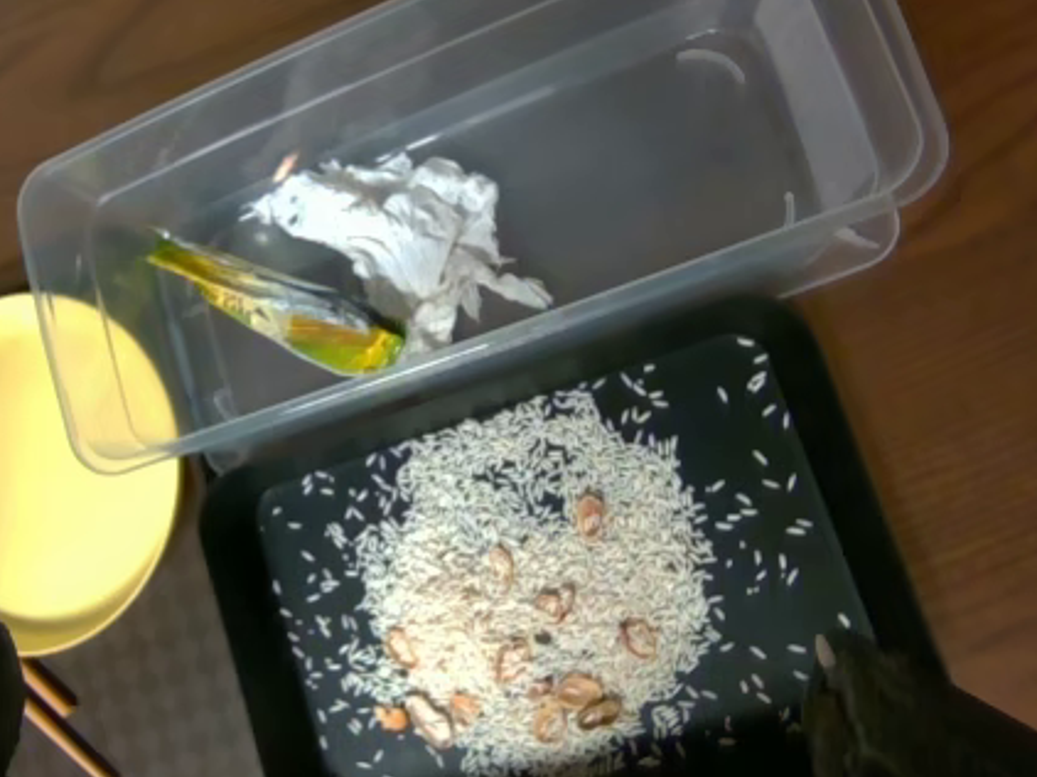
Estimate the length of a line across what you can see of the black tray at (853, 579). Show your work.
True span ≈ 28.5 cm
Edge pixels: (245, 693), (880, 518)
Apparent span = √((880 − 245)² + (693 − 518)²) = 659 px
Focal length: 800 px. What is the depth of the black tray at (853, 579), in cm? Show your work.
Depth = focal length × true span ÷ apparent span = 800 × 28.5 ÷ 659 = 34.6 cm
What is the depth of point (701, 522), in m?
0.34
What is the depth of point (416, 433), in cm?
37.6
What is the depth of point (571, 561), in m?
0.35
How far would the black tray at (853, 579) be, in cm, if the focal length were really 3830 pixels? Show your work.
Depth = focal length × true span ÷ apparent span = 3830 × 28.5 ÷ 659 = 165.6 cm
